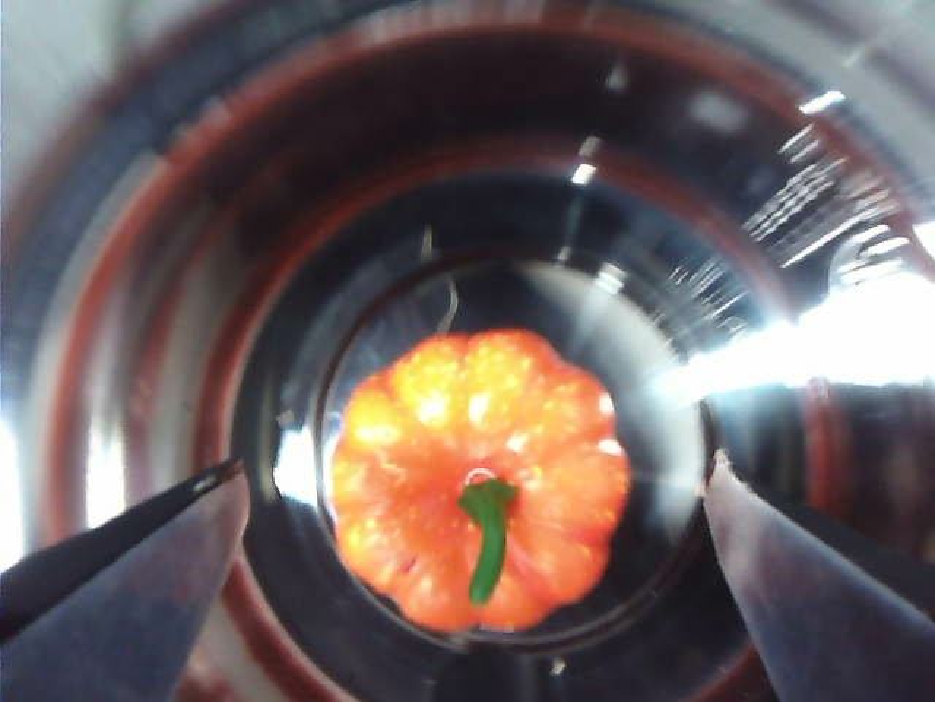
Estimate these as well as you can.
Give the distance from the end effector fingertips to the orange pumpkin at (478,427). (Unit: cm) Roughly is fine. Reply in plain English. Looks like 2 cm.
